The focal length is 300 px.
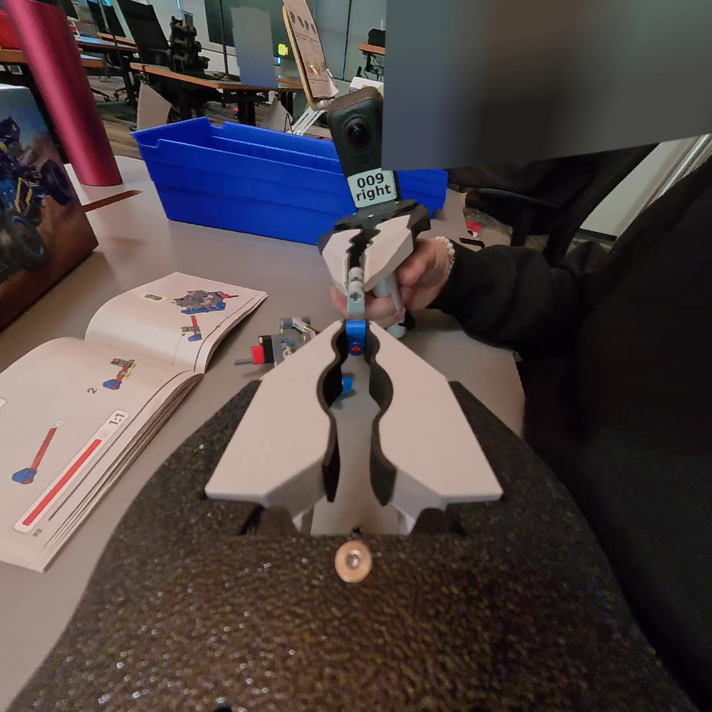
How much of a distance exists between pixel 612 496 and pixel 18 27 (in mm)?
759

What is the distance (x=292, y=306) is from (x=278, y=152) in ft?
1.221

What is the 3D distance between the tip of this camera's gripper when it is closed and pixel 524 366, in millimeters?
241

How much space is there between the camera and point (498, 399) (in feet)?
0.902

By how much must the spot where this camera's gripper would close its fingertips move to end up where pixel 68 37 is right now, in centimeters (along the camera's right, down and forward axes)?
(-37.6, -40.2, 23.8)

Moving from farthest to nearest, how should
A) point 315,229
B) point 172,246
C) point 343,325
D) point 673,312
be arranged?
point 315,229, point 172,246, point 673,312, point 343,325

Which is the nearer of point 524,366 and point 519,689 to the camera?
point 519,689

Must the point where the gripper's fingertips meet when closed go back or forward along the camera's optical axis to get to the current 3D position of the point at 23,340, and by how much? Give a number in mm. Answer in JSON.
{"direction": "forward", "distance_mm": 87}

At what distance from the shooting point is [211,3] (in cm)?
389.4

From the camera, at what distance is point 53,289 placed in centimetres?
28.9

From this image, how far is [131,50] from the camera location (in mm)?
3230

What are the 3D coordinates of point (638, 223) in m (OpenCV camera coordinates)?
(0.250, -0.117, 0.264)

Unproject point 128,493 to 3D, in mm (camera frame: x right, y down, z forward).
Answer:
(-132, 79, 173)

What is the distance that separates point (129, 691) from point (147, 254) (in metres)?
0.424

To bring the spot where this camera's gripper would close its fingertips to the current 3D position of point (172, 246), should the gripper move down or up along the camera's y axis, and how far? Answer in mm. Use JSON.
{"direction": "up", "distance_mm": 125}

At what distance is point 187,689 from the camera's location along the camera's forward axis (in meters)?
0.038

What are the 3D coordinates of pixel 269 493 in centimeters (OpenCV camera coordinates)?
(-1.9, 2.9, 6.4)

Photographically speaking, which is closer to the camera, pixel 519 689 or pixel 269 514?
pixel 519 689

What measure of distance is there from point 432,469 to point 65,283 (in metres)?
0.394

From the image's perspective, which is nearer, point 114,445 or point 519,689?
point 519,689

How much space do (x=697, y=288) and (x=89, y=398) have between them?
0.379m

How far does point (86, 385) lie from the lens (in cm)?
20.1

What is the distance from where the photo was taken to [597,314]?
237 millimetres

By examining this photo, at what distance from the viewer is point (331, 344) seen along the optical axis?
0.114 metres

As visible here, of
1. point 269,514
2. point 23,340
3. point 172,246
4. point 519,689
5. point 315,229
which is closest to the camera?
point 519,689

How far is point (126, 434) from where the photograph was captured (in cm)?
18.6

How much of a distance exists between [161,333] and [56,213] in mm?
178
